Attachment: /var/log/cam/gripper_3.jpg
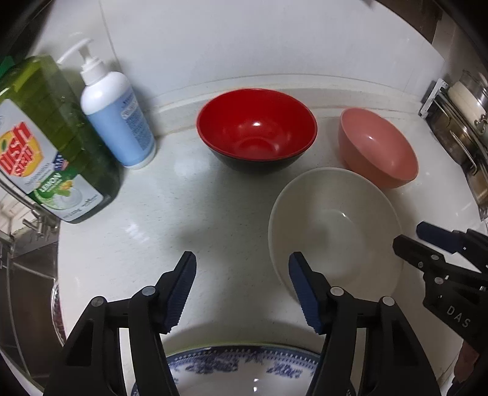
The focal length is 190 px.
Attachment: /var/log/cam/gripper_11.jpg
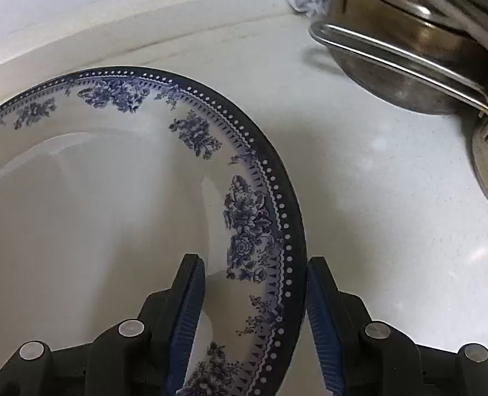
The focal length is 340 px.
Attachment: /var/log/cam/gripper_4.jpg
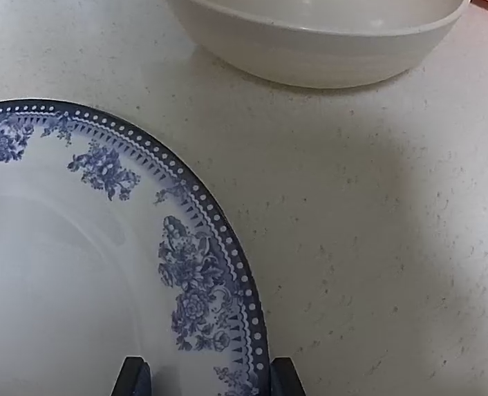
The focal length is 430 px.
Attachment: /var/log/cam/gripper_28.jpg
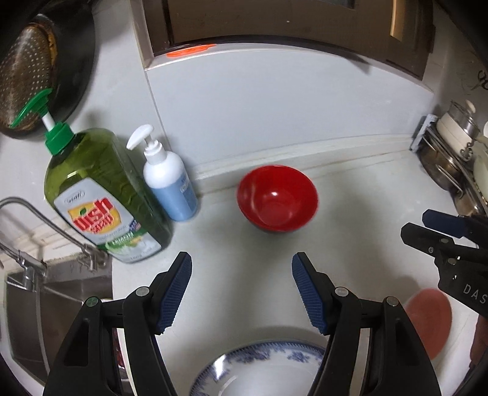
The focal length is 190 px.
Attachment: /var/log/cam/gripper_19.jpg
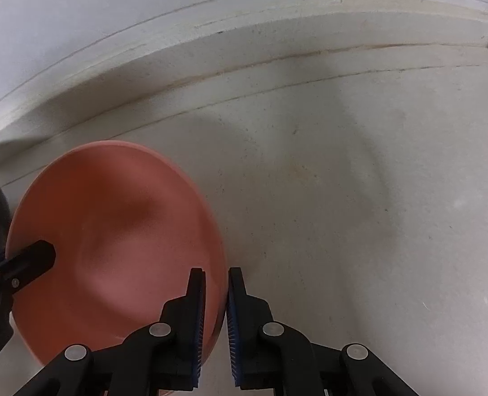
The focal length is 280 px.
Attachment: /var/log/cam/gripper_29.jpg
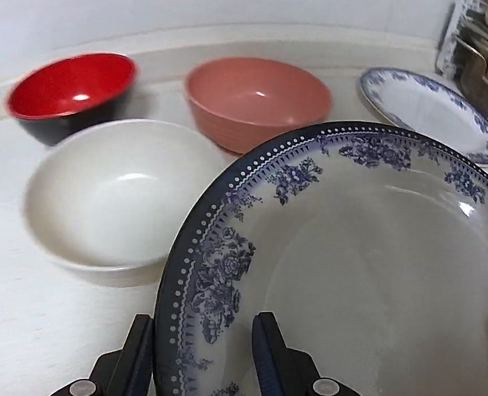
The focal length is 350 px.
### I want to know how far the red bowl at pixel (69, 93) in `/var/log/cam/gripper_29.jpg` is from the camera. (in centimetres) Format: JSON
{"answer_cm": 30.1}

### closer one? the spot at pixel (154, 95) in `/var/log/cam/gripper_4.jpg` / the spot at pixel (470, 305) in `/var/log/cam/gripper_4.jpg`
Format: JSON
{"answer": "spot at pixel (470, 305) in `/var/log/cam/gripper_4.jpg`"}

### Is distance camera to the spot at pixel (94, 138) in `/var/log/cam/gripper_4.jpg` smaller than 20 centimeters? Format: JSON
{"answer": true}

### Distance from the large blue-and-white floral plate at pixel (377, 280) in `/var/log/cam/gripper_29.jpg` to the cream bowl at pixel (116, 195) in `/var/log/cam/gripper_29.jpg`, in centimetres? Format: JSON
{"answer_cm": 18.2}

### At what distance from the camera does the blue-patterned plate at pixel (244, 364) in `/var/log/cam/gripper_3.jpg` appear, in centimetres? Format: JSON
{"answer_cm": 10.7}

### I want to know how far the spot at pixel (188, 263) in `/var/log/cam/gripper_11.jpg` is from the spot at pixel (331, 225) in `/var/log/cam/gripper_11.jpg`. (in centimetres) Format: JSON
{"answer_cm": 14.4}

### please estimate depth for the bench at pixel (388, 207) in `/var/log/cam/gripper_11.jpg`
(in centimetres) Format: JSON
{"answer_cm": 23.2}

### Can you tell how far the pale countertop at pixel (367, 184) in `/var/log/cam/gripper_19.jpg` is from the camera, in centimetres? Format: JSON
{"answer_cm": 16.9}

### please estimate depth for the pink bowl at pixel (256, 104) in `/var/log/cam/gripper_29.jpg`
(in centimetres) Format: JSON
{"answer_cm": 33.0}

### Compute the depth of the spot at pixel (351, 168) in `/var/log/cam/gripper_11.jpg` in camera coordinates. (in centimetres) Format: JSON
{"answer_cm": 24.9}

